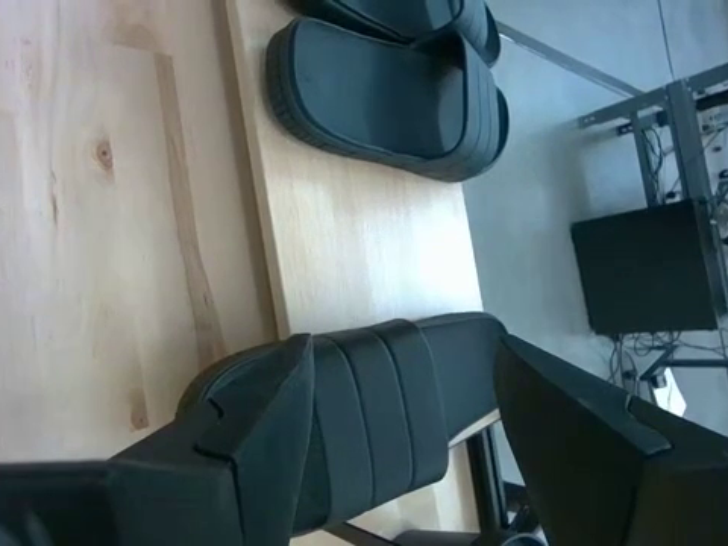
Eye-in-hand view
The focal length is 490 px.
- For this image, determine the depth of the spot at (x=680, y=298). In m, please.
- about 2.17 meters
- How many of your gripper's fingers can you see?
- I can see two of my gripper's fingers.
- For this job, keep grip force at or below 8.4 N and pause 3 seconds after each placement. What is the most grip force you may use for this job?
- I may use at most 8.4 N of grip force.
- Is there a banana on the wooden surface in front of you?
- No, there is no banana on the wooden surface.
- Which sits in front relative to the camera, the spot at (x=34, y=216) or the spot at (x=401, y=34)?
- the spot at (x=34, y=216)
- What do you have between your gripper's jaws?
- I have a dark slide sandal between my jaws.
